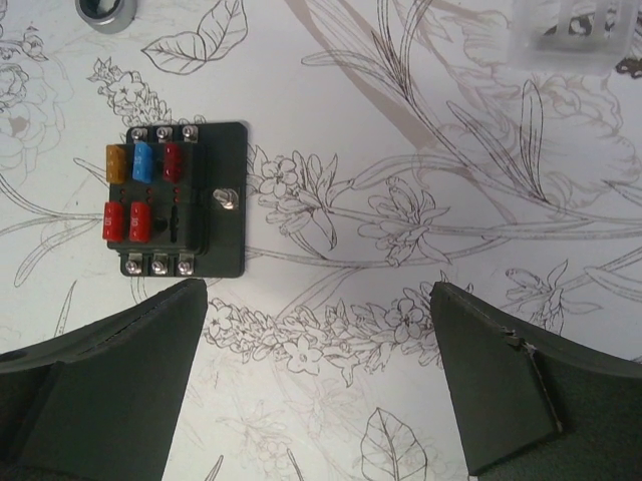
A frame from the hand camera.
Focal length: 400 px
The surface at <394, 109> lies at roughly 21.0 cm from the camera.
The distance of the surface at <266, 189> from the surface at <434, 51> is about 11.7 cm.
The depth of the surface at <74, 139> is 23.4 cm.
